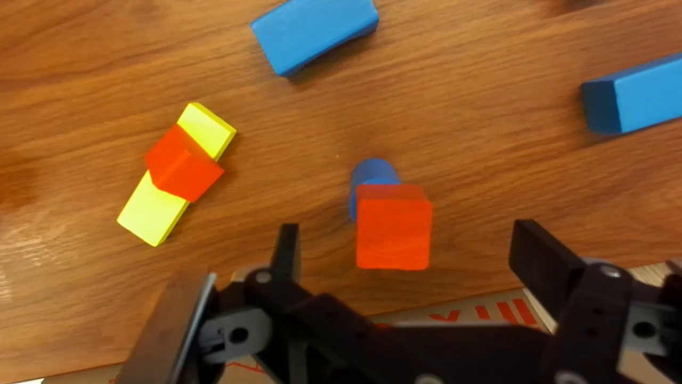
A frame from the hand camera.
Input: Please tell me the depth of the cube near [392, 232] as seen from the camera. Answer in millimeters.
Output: The cube near [392, 232] lies at roughly 141 millimeters from the camera.
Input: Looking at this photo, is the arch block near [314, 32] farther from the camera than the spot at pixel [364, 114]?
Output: No
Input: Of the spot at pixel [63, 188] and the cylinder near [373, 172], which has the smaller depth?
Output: Looking at the spot at pixel [63, 188] and the cylinder near [373, 172], what sits nearer the lens is the cylinder near [373, 172].
